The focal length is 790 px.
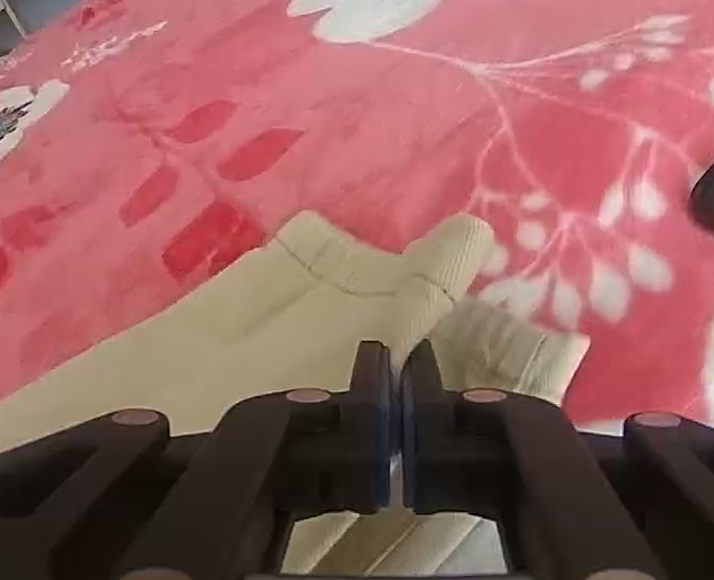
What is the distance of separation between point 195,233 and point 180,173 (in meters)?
0.084

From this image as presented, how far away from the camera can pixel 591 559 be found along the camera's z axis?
0.212ft

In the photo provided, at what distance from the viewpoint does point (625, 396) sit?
187 mm

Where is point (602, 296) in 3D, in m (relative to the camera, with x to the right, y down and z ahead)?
(0.069, 0.003, 0.216)

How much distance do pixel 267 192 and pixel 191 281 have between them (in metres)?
0.060

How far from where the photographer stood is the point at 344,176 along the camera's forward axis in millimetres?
350

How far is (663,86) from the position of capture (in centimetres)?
27.1

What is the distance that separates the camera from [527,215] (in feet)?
0.851

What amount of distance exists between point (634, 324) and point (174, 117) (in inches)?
15.95

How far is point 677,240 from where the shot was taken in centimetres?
21.7

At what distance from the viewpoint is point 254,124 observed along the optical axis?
1.471 feet

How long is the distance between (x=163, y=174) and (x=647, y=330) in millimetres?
335

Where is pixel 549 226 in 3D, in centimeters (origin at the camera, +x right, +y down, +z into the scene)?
(6.2, -2.0, 25.0)

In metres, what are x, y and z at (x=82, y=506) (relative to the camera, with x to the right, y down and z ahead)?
(-0.027, 0.022, 0.073)

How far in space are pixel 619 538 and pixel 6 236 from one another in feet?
1.725

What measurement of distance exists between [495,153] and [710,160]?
0.298 feet

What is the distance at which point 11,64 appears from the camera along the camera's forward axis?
3.606ft

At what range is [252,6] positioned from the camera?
2.178ft
